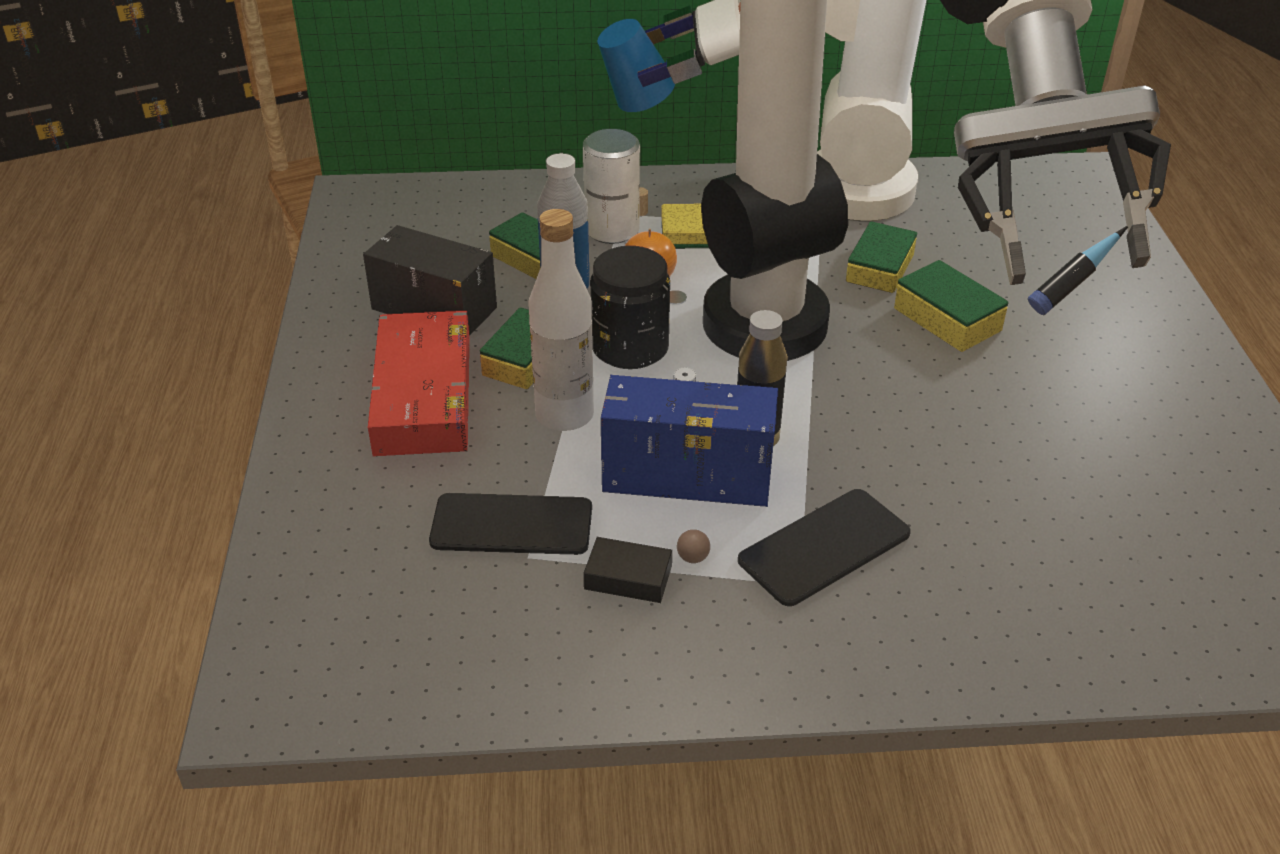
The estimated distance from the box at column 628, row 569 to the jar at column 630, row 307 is 1.0 feet.
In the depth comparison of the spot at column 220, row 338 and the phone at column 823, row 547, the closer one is the phone at column 823, row 547.
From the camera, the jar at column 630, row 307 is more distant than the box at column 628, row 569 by 0.6 feet.
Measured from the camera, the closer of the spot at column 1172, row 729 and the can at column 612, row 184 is the spot at column 1172, row 729.
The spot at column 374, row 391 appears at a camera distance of 4.3 feet.
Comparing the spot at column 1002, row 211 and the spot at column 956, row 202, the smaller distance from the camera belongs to the spot at column 1002, row 211.
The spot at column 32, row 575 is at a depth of 7.7 feet.
